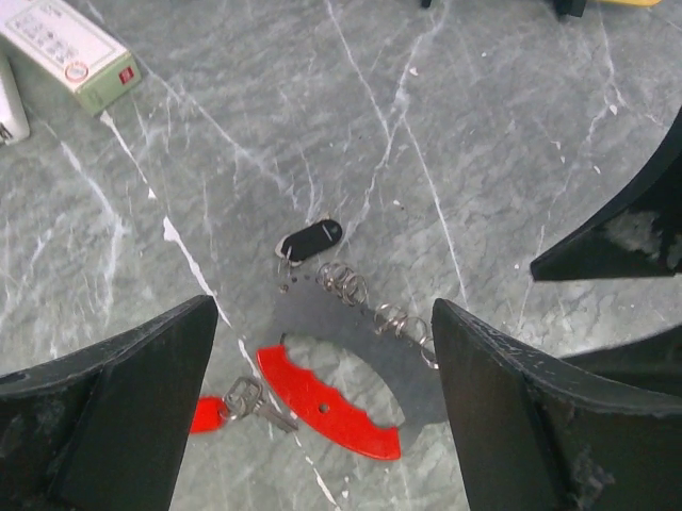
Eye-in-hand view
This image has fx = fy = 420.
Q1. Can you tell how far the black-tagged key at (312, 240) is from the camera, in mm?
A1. 321mm

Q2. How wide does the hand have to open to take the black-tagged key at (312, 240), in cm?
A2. 2.3cm

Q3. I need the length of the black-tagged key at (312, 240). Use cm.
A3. 5.3cm

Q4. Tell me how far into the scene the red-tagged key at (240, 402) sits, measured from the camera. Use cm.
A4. 27.9cm

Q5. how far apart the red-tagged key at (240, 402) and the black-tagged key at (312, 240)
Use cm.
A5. 12.8cm

